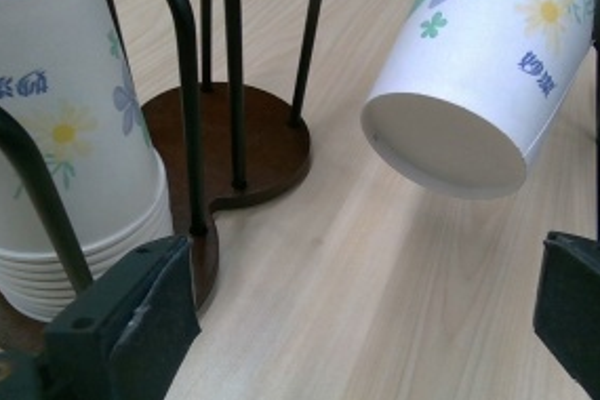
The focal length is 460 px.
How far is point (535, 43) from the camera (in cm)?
12.1
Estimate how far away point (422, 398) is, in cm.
19.6
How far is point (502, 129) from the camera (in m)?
0.12
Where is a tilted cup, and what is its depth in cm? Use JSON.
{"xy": [487, 76], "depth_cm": 11.9}
